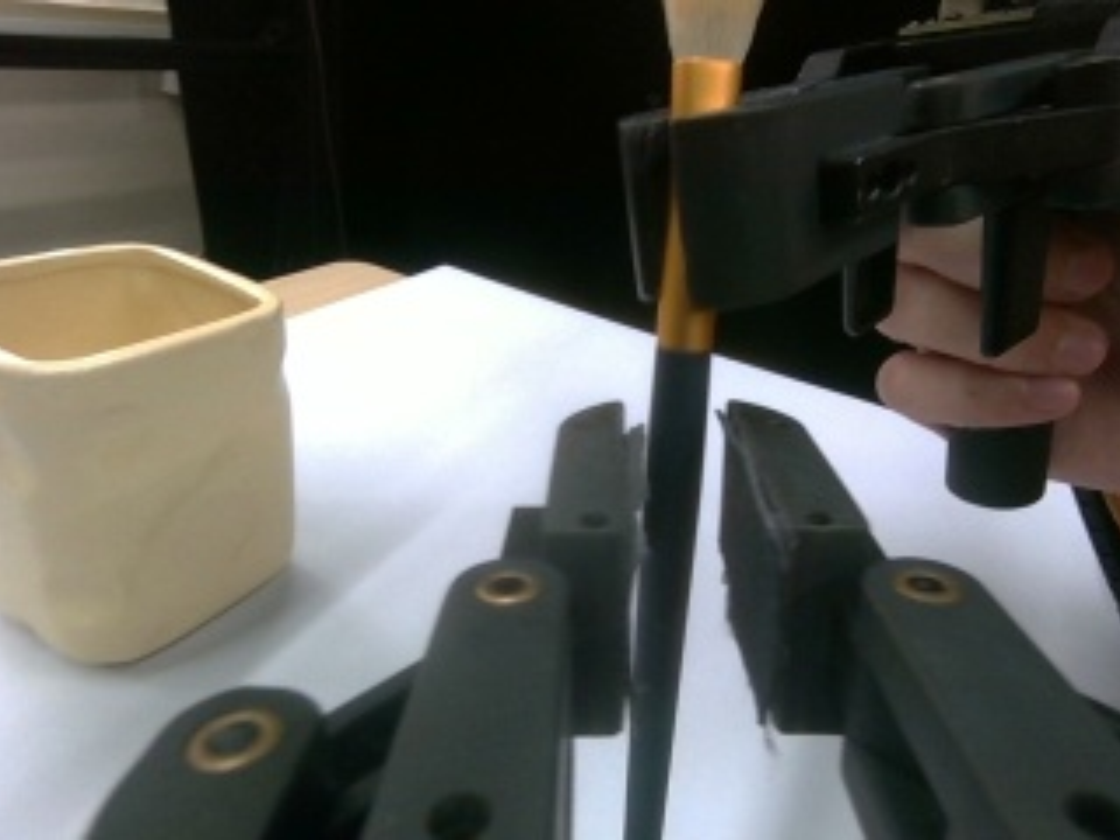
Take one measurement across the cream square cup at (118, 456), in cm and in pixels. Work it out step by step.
Physical size ≈ 13.3 cm
Edge pixels: (67, 250), (164, 641)
Size in the image = √((164 − 67)² + (641 − 250)²) = 403 px
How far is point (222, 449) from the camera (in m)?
0.235
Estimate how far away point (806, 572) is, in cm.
6.3
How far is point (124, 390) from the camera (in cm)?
20.0
